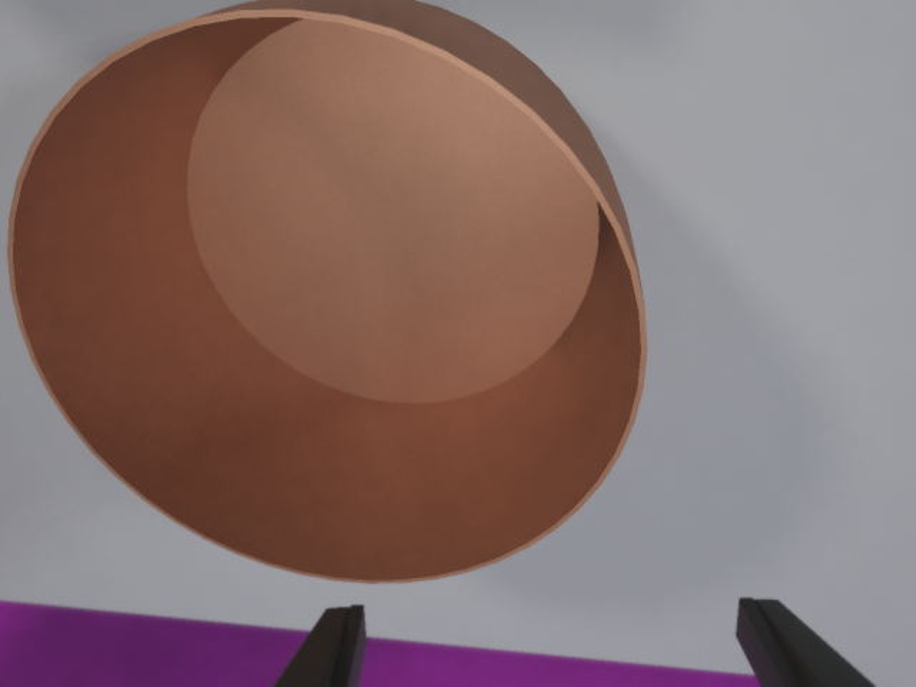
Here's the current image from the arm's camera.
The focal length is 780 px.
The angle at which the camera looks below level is 58 degrees.
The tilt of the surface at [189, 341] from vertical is 9 degrees.
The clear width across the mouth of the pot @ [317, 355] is 4.5 inches.
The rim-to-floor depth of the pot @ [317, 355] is 2.3 inches.
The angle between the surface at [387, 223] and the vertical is 90 degrees.
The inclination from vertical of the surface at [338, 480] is 5 degrees.
